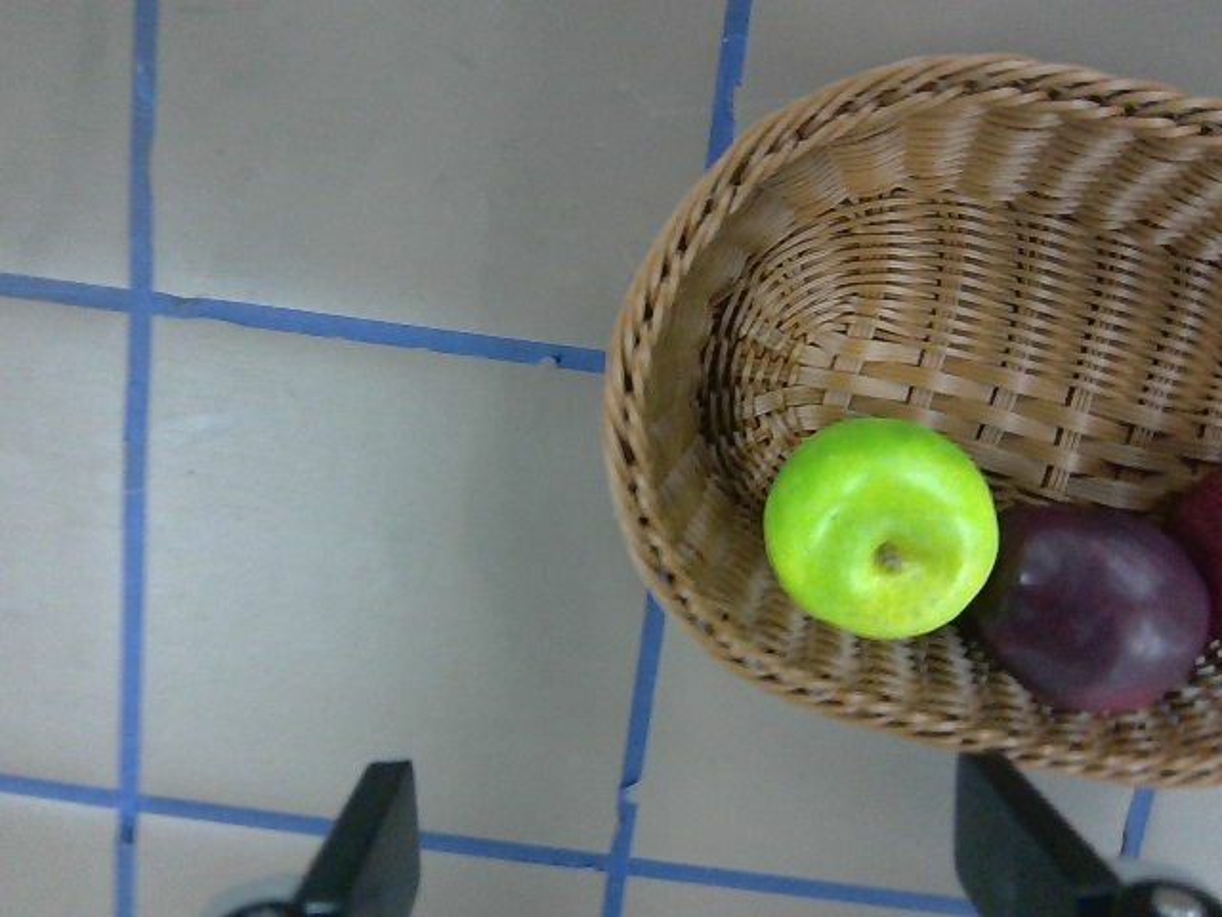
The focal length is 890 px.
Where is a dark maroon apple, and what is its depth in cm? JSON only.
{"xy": [1093, 606], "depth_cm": 31.7}
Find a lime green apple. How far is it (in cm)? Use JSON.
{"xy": [881, 514], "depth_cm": 31.2}
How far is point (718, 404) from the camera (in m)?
0.374
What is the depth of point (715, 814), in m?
0.418
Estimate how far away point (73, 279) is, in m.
0.377
